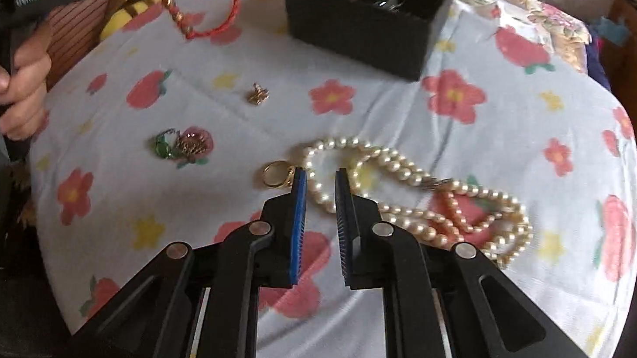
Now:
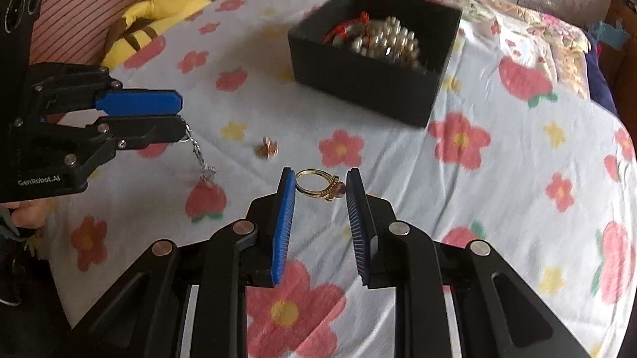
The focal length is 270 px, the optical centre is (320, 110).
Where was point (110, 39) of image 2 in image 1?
[110, 11]
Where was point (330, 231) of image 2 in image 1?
[317, 175]
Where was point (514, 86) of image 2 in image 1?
[510, 52]
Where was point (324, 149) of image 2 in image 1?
[315, 96]
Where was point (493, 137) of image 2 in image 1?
[488, 96]
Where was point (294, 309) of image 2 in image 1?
hidden
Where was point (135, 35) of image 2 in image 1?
[134, 5]
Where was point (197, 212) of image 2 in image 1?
[182, 158]
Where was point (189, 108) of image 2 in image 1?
[183, 61]
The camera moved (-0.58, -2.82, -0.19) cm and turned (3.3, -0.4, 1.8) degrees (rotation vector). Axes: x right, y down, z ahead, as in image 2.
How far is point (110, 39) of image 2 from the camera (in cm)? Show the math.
Match in image 1: (110, 11)
Lens distortion: too large to triangulate
Estimated depth ≈ 49.7 cm
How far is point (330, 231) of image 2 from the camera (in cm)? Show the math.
Match in image 1: (317, 175)
Lens distortion: too large to triangulate
Estimated depth ≈ 15.9 cm
